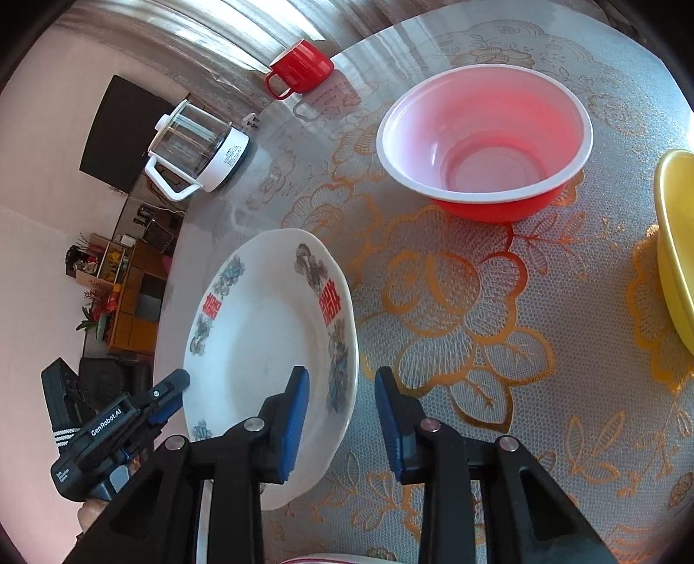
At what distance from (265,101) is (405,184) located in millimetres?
1702

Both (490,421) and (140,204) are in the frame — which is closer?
(490,421)

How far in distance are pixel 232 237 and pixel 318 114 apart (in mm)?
204

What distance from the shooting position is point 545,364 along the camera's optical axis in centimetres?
9.5

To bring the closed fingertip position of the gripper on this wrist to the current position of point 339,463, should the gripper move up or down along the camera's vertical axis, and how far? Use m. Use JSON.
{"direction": "down", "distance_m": 0.061}

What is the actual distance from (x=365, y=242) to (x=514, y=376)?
127 mm

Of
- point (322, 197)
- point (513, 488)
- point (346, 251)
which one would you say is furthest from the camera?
point (322, 197)

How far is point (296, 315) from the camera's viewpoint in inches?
7.63

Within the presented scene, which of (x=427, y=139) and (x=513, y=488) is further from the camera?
(x=427, y=139)

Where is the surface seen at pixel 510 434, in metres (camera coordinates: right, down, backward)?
(0.079, 0.061, -0.094)

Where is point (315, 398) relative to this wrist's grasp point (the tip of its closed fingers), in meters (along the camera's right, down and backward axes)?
(-0.017, 0.023, -0.030)

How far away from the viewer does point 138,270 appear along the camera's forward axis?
2.140 metres

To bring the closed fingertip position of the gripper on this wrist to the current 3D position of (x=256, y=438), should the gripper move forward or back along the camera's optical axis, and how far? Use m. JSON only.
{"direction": "back", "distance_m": 0.056}

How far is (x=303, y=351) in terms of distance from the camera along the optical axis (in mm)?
183

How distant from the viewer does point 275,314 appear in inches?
8.09

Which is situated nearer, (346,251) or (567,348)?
(567,348)

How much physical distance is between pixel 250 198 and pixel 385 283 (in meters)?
0.256

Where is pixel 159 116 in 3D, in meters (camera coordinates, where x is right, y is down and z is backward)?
(-1.231, -1.268, -1.153)

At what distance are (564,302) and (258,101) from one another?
1.777 metres

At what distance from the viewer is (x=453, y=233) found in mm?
143

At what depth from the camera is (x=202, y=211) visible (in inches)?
17.83

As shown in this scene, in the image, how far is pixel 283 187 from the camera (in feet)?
0.901

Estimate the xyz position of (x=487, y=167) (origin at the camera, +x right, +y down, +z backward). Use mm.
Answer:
(95, -88, -138)

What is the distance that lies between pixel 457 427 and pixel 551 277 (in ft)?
0.287

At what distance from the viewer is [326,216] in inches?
8.44

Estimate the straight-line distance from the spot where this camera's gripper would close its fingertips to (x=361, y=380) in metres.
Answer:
0.026

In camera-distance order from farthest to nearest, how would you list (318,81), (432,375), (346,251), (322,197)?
(318,81)
(322,197)
(346,251)
(432,375)
